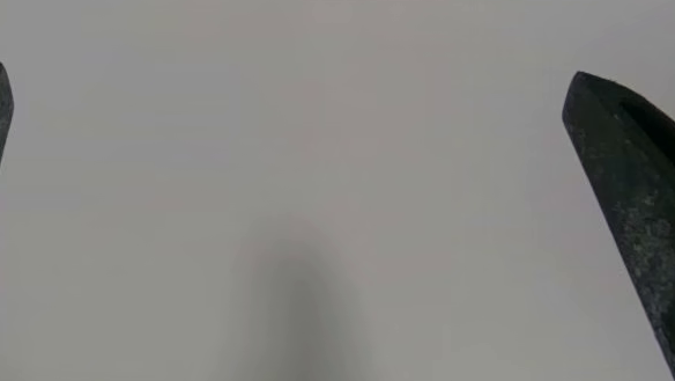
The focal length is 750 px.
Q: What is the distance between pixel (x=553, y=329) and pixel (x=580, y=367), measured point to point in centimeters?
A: 1.1 cm
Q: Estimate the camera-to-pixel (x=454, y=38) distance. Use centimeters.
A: 25.4 cm
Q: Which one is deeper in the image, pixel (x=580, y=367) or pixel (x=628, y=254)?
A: pixel (x=580, y=367)
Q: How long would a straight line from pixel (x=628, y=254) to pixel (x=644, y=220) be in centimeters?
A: 0.8 cm
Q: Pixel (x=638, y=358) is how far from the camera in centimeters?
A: 19.4 cm
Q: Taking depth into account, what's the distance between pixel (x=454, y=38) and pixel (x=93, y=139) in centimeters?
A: 12.4 cm
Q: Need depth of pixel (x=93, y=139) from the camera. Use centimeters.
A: 21.8 cm
